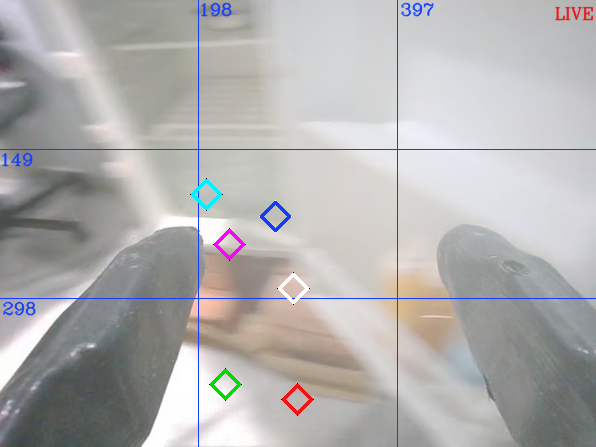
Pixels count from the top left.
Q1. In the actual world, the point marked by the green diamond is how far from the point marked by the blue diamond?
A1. Just about 40 centimetres.

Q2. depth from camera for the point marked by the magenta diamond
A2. Roughly 84 centimetres.

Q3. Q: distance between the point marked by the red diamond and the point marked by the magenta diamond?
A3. Estimated: 37 centimetres.

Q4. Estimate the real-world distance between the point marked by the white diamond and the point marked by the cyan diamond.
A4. roughly 28 centimetres

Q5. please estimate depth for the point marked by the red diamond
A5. Roughly 83 centimetres.

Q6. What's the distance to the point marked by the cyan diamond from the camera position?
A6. 84 centimetres or so.

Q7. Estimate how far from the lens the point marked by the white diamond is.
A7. The depth is 82 centimetres.

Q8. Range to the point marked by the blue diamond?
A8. It's 85 centimetres away.

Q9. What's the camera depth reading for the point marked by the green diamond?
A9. The depth is 85 centimetres.

